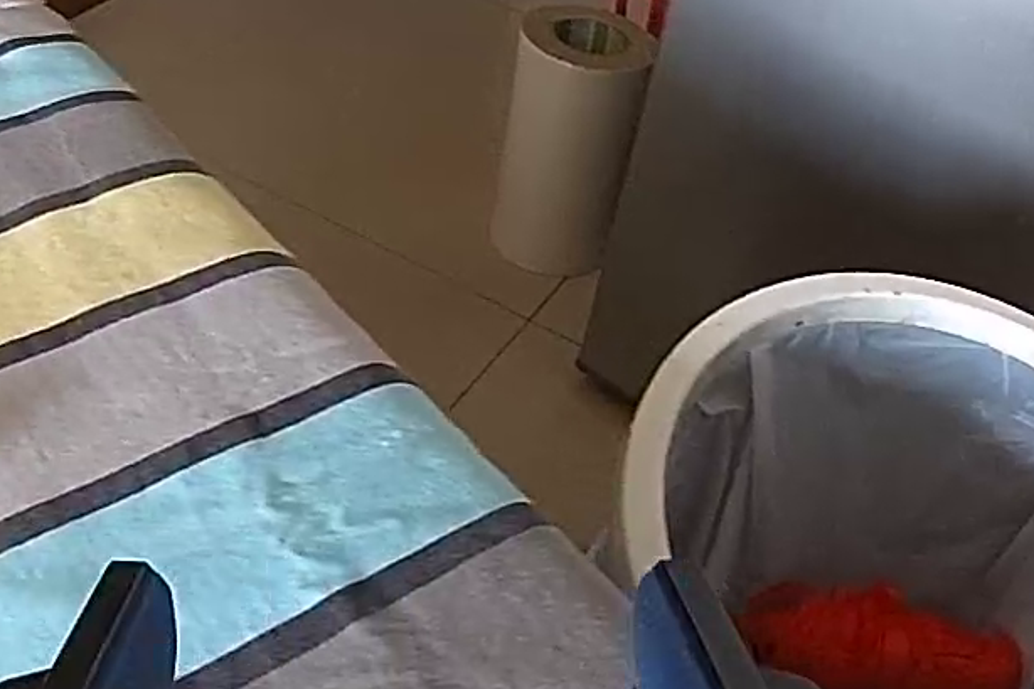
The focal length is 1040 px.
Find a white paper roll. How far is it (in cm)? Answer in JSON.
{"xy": [586, 64], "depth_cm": 89.1}
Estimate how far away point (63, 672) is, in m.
0.09
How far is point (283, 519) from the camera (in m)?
0.22
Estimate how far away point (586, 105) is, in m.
0.91
